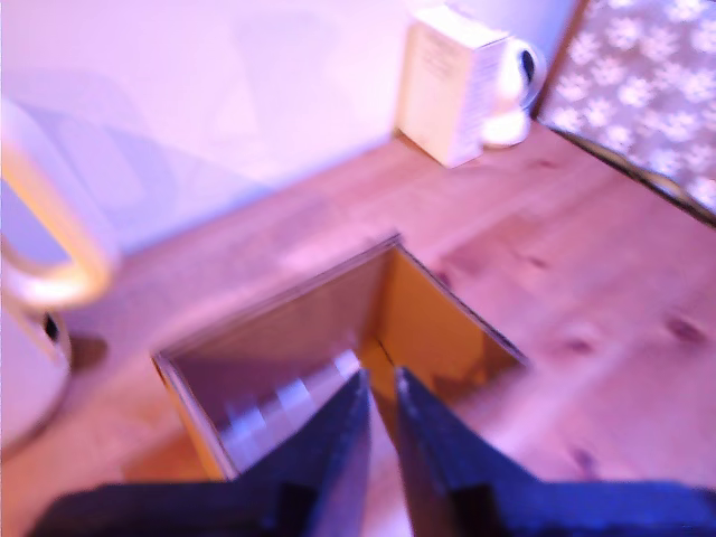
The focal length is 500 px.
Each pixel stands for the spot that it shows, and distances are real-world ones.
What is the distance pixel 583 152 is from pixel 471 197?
0.174 meters

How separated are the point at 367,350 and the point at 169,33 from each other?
303 mm

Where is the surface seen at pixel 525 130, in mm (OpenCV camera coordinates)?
(204, -177, 630)

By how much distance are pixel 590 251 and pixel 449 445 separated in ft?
1.596

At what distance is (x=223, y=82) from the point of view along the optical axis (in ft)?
1.566

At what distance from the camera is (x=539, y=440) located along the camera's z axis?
0.396 meters

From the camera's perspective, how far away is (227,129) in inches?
20.39

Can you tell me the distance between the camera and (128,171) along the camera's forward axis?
480 millimetres

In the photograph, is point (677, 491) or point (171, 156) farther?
point (171, 156)

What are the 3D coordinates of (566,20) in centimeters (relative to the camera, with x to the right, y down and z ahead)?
(25.0, -30.7, 61.8)

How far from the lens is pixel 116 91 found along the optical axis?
0.419m

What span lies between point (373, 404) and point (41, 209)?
0.811 feet

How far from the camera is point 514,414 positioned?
40.7 centimetres

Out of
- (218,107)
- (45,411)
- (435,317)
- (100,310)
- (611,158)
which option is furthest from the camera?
(611,158)

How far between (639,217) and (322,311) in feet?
1.334

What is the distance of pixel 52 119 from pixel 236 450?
29.7cm

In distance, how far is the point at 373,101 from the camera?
0.616 meters

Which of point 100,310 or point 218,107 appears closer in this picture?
point 100,310

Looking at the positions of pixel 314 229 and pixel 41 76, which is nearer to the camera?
pixel 41 76

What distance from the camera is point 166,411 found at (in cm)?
38.6

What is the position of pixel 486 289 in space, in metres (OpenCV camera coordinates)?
(0.119, 0.016, 0.480)

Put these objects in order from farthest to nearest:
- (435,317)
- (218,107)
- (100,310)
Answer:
(218,107) > (100,310) > (435,317)

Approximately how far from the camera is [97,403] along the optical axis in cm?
38.4
